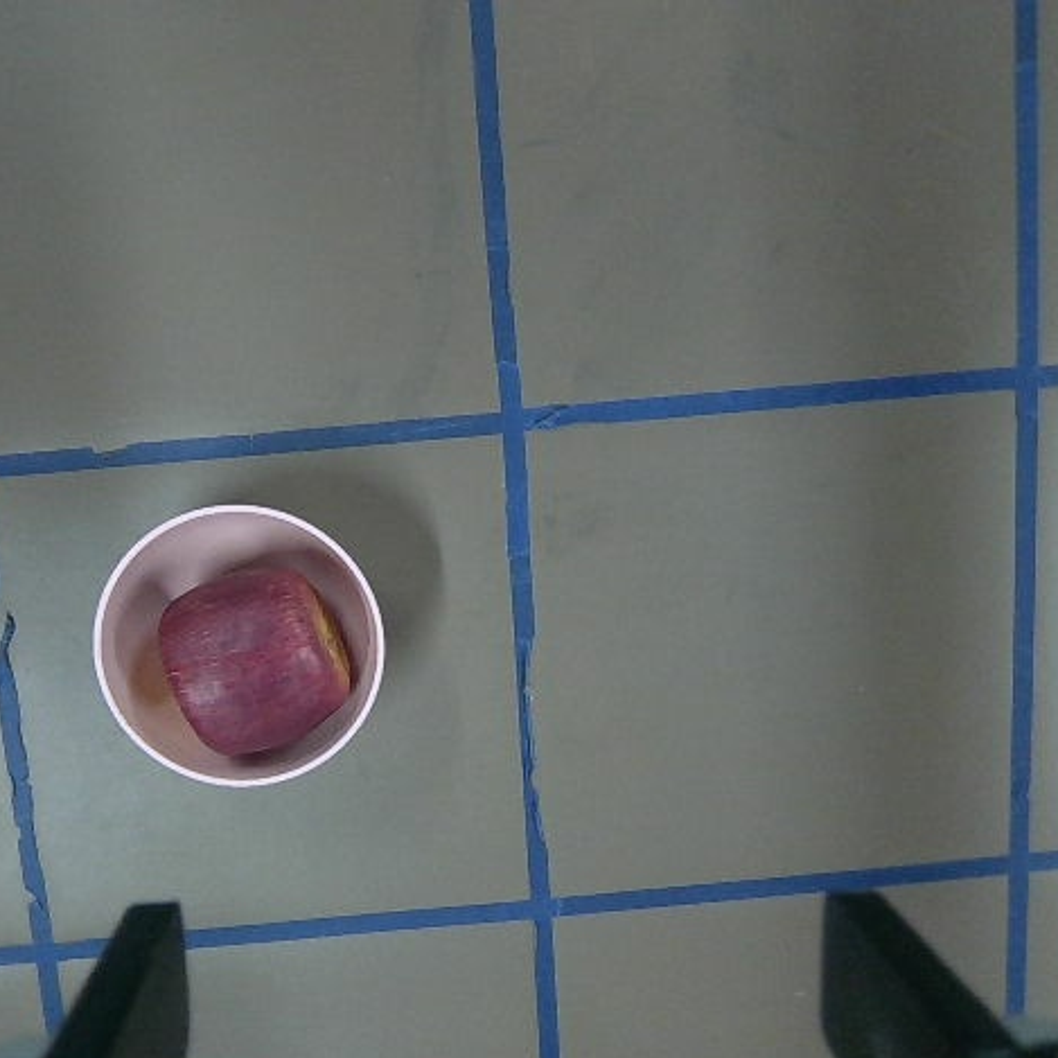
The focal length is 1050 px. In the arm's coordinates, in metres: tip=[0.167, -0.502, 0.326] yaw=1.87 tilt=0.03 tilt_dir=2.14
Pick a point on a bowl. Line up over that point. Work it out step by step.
Bowl: at (206, 542)
Going straight down, the gripper lands at: (432, 602)
Offset right in the picture ≈ -0.100 m
Offset up in the picture ≈ 0.031 m
Picture right, in the arm's axes = (cos(yaw), sin(yaw)) = (cos(1.87), sin(1.87)) = (-0.295, 0.956)
Picture up, in the arm's axes = (-sin(yaw), cos(yaw)) = (-0.956, -0.295)
Move = offset right * picture right + offset up * picture up = -0.100 * (-0.295, 0.956) + 0.031 * (-0.956, -0.295) = (0.000, -0.105) m
Goal = tip + move = (0.167, -0.502) + (0.000, -0.105) = (0.167, -0.607) m
Length of the move = sqrt(0.000^2 + (-0.105)^2) = 0.105 m
Lined up to begin with (within 0.02 m)? 0.105 >= 0.02, so no
